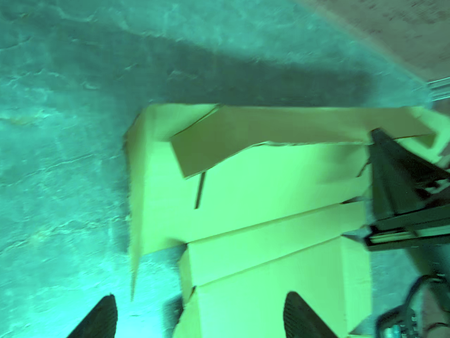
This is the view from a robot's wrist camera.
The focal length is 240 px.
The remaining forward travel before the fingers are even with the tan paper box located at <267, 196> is 18 cm.
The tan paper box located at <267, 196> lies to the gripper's right.
